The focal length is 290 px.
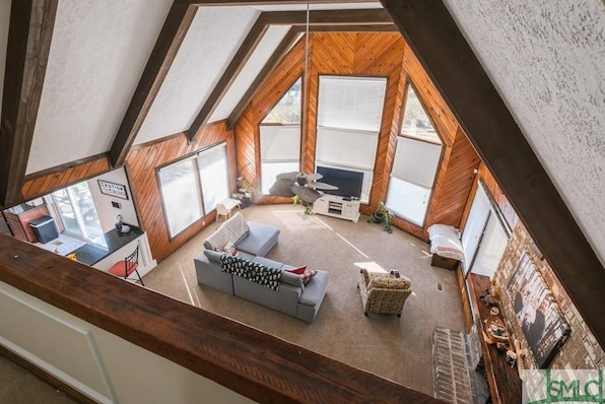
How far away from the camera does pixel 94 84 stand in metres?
3.21

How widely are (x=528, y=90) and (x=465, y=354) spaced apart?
3888 mm

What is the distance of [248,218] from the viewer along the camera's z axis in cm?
743

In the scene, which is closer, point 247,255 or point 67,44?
point 67,44

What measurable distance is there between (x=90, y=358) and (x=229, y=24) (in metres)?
4.15

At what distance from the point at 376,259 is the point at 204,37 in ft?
15.9

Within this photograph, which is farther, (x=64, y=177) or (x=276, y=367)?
(x=64, y=177)

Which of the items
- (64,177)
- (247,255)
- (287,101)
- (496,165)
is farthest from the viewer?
(287,101)

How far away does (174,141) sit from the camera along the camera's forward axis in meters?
5.70

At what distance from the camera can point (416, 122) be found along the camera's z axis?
6.05m

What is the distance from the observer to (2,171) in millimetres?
3240

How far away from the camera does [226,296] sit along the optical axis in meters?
4.99

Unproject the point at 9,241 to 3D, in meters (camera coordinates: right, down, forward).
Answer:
(-1.15, 0.15, 1.15)

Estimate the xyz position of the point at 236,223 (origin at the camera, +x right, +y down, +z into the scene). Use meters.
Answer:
(-1.32, 0.43, 5.81)

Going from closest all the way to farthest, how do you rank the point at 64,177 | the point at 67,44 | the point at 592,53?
the point at 592,53, the point at 67,44, the point at 64,177

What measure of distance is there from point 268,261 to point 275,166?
10.3 ft

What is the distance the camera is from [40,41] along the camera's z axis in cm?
227

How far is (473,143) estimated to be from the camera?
161cm

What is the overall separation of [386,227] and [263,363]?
21.5 ft

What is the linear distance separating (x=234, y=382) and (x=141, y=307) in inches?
14.0

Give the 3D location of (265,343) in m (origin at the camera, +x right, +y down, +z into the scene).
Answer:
(-0.09, 0.35, 0.74)

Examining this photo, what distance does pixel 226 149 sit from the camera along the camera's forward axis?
7.37 meters
